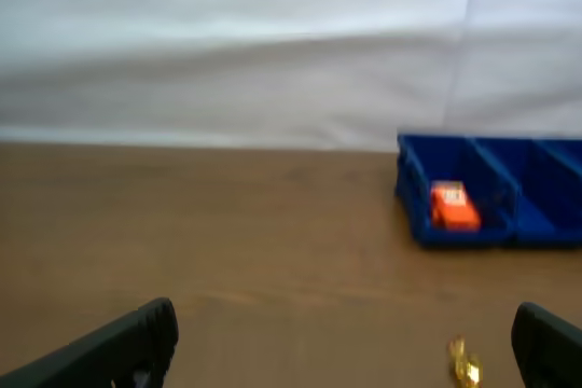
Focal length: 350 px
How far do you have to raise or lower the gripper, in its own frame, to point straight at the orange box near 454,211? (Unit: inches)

4.4 in down

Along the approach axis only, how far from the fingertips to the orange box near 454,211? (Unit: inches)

10.6 in

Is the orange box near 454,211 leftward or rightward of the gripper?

right

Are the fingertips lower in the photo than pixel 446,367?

no

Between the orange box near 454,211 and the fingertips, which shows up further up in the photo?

the orange box near 454,211

